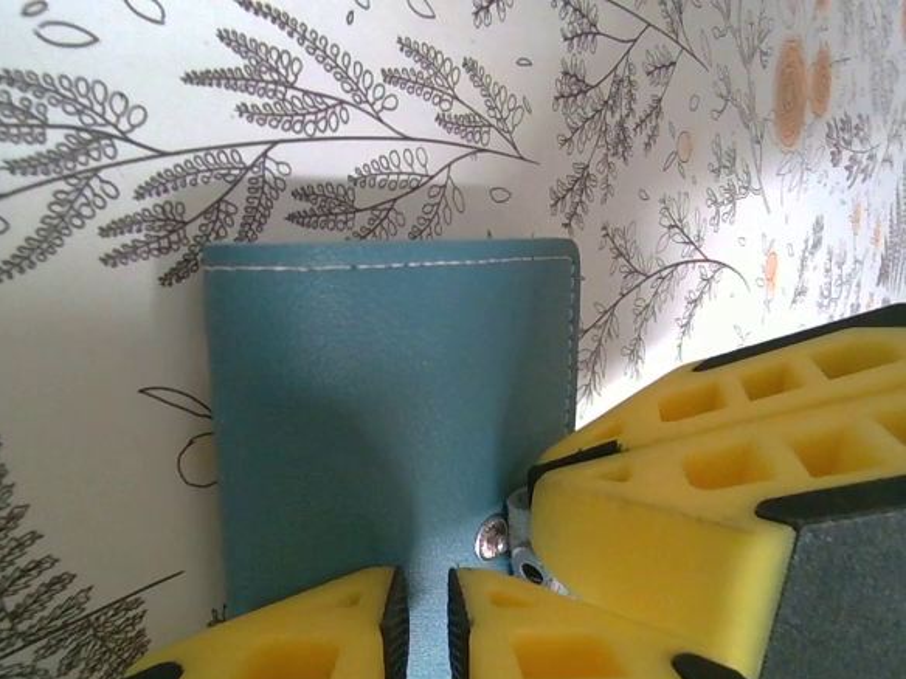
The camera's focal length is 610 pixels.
Q1. Is the gripper going to be short of the wallet near 380,403 even after moving 2 centimeters in the direction it points?
A1. no

Q2. If I want the fingers aimed exactly at the wallet near 380,403, how do I shift them without going forward (cm)?
A2. left by 0.7 centimeters, up by 2.9 centimeters

